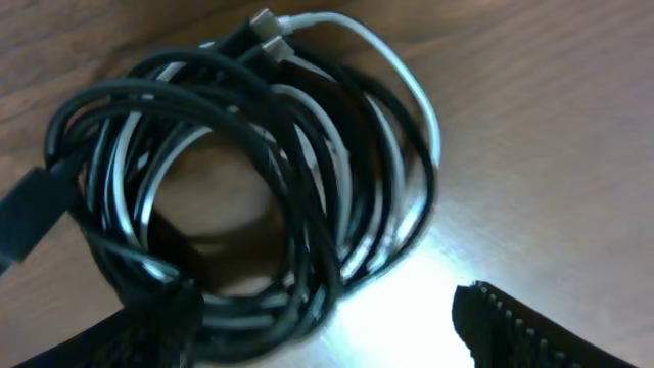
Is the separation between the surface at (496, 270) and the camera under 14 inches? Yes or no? Yes
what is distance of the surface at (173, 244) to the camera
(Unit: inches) 5.6
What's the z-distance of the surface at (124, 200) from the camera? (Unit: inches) 4.6
